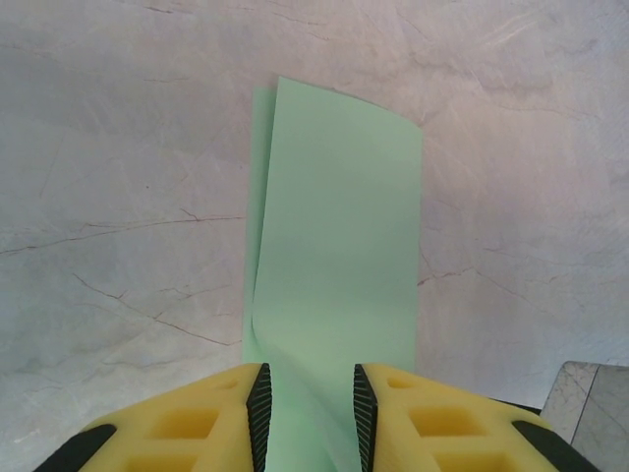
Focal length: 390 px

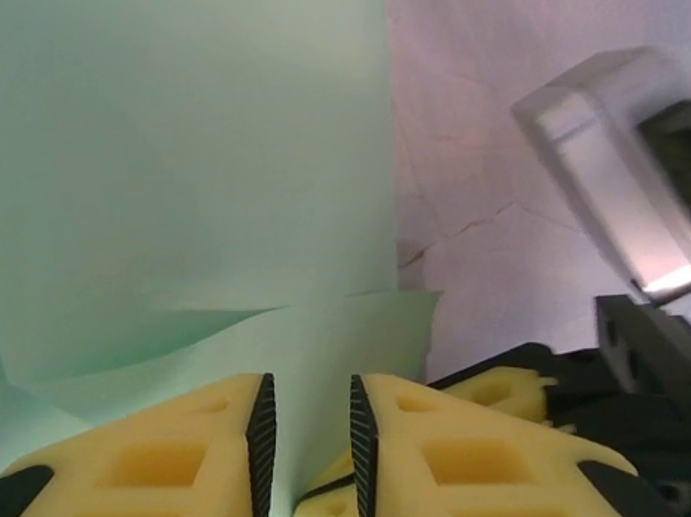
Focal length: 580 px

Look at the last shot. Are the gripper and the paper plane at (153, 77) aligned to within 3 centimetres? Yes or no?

no

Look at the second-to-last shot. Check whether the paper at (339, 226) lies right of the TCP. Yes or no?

yes

